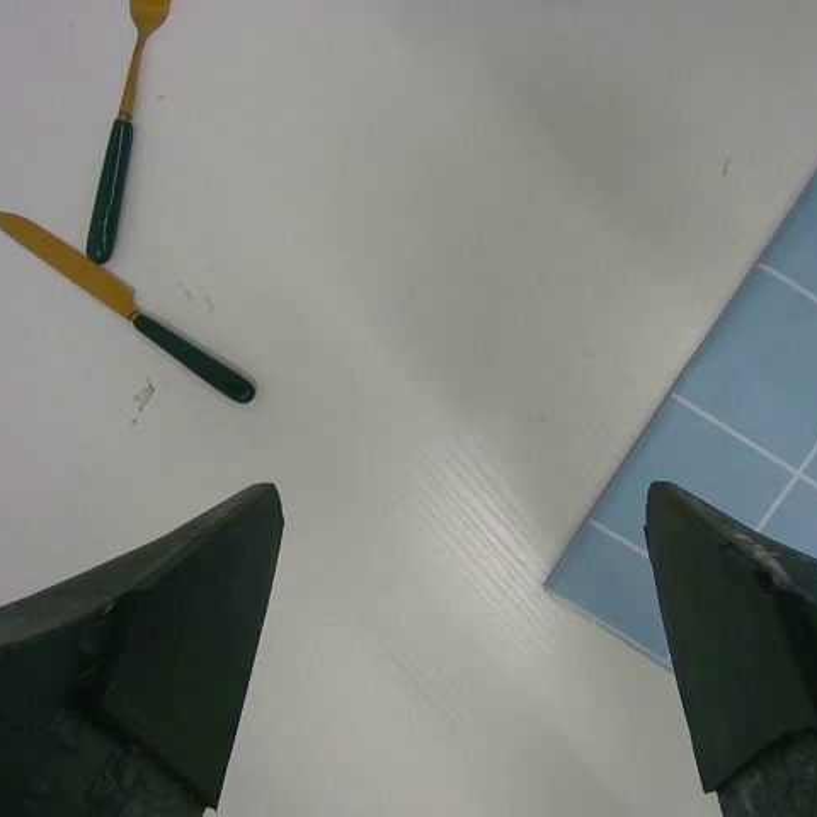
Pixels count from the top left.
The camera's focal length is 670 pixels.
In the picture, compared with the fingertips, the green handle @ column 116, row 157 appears higher.
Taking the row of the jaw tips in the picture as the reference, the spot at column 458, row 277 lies above it.
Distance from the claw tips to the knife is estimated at 33.9 centimeters.
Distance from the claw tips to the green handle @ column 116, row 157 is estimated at 34.5 centimeters.
